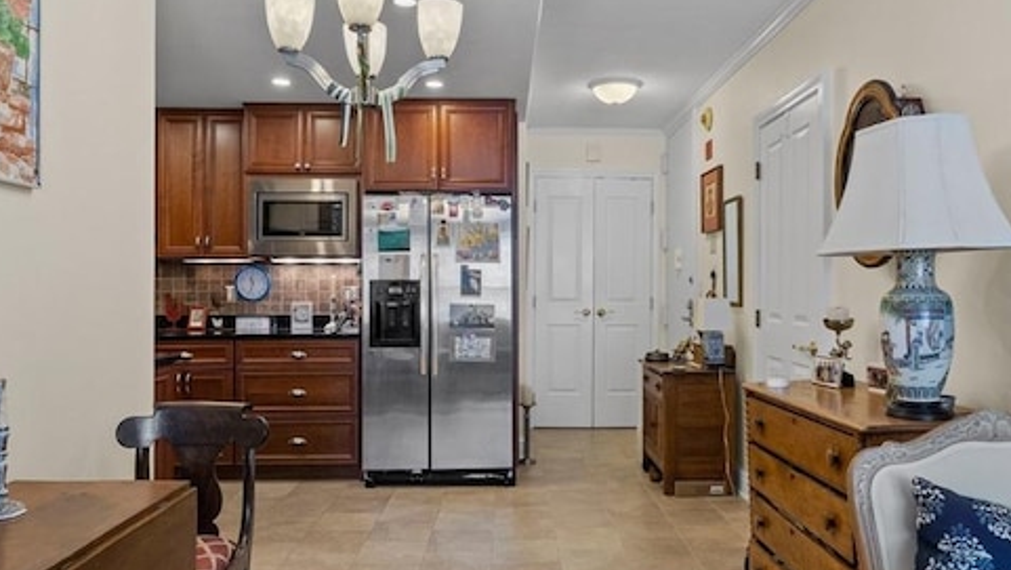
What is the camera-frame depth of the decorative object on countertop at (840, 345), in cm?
266.4
